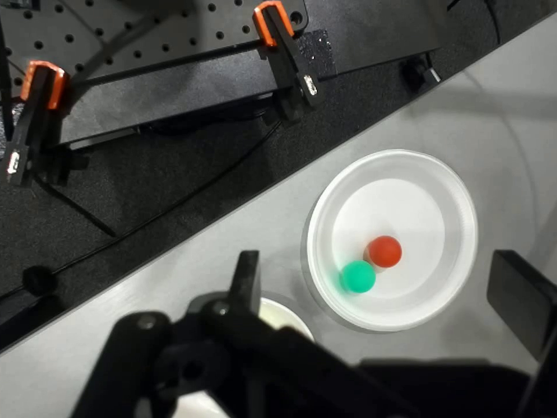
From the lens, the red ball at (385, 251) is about 497 millimeters away.
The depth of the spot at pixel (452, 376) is 91 millimeters.
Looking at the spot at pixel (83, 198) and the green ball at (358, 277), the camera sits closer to the green ball at (358, 277).
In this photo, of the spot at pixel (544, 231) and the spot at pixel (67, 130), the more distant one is the spot at pixel (544, 231).
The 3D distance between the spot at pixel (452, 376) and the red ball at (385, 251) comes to 415 millimeters.
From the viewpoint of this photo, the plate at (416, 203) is 533 millimeters away.
